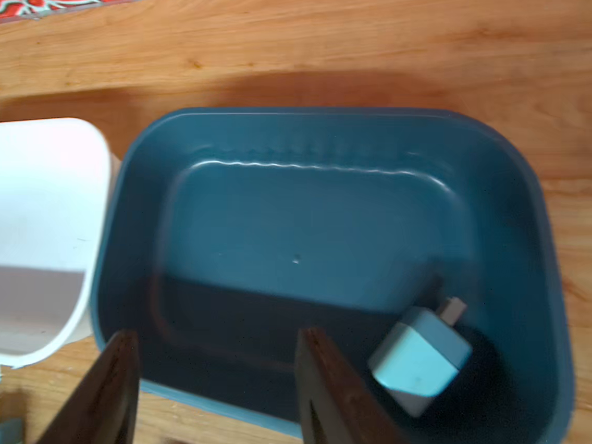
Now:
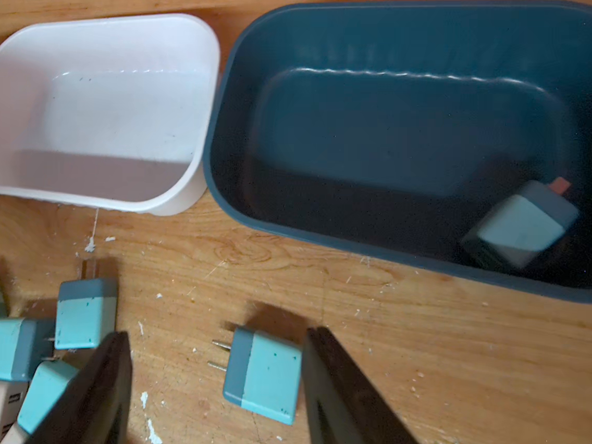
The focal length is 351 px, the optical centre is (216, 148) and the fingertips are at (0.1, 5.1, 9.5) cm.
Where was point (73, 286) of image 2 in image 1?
out of view
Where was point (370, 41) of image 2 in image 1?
[272, 139]
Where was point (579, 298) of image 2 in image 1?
out of view
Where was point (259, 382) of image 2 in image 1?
out of view
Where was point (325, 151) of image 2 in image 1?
[236, 257]
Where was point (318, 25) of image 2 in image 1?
[217, 127]
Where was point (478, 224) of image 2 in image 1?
[373, 362]
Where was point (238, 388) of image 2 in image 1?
out of view
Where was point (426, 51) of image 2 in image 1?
[327, 146]
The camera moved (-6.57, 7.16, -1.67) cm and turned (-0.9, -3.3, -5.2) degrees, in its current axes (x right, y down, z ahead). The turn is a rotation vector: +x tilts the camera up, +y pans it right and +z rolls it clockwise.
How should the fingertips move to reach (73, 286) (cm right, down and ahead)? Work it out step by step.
Same point in image 1: out of view, so can't triangulate
Estimated depth ~ 28.0 cm
Right of the camera ~ -11.4 cm
Down from the camera ~ 10.3 cm
From the fingertips = (right, down, depth) - fingertips = (-11.4, 10.3, 28.0) - (0.1, 5.1, 9.5) = (-11.5, 5.2, 18.5) cm
Is that point where the fingertips would close? no
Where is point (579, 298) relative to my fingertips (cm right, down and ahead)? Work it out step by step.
Same point in image 1: out of view, so can't triangulate
Estimated depth ~ 15.9 cm
Right of the camera ~ 16.5 cm
Down from the camera ~ 6.4 cm
From the fingertips = (right, down, depth) - fingertips = (16.5, 6.4, 15.9) - (0.1, 5.1, 9.5) = (16.4, 1.3, 6.4) cm
Is that point where the fingertips would close? no
